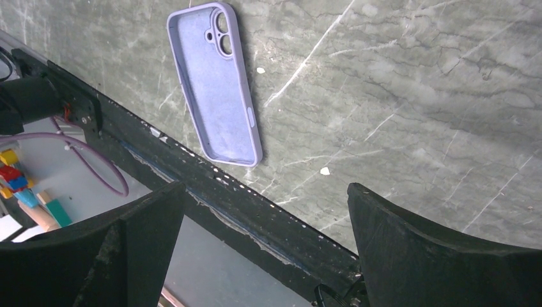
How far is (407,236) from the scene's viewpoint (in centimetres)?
8.1

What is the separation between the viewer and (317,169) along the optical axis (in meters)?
0.258

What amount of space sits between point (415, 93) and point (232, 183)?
0.705 ft

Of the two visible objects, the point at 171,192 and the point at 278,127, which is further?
the point at 278,127

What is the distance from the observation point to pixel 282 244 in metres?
0.331

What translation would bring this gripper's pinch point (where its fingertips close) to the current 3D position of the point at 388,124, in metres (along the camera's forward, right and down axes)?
(0.058, 0.090, -0.039)

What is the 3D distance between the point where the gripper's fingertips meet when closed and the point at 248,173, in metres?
0.159

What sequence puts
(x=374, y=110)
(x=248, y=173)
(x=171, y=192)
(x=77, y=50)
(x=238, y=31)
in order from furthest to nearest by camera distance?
(x=77, y=50) → (x=248, y=173) → (x=238, y=31) → (x=374, y=110) → (x=171, y=192)

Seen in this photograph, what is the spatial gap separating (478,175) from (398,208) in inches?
5.13

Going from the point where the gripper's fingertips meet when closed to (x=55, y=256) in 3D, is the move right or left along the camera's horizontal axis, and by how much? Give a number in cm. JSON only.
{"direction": "left", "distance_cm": 4.5}

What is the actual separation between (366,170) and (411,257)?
0.525 ft

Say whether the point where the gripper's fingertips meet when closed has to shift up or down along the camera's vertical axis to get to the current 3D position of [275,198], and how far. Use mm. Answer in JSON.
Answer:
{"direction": "down", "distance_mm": 32}

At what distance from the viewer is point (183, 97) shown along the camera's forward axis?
30.6cm

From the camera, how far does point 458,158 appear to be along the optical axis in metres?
0.193

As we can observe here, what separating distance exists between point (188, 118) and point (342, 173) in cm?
18.3

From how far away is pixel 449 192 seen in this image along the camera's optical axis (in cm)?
20.7

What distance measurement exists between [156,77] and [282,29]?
17.0cm

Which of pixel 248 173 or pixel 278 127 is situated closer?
pixel 278 127

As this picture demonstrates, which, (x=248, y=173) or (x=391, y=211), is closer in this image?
(x=391, y=211)

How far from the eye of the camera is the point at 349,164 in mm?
238

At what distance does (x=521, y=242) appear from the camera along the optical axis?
0.197 m

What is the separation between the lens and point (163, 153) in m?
0.370

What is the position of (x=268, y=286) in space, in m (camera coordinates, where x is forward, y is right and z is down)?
(0.383, -0.011, 0.186)

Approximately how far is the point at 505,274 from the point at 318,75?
0.618ft

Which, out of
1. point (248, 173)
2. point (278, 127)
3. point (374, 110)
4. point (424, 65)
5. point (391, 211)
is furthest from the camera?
point (248, 173)

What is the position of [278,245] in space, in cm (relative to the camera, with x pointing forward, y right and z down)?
(33.5, 0.4, 11.2)

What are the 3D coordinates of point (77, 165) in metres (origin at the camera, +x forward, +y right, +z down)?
(0.535, -0.388, 0.026)
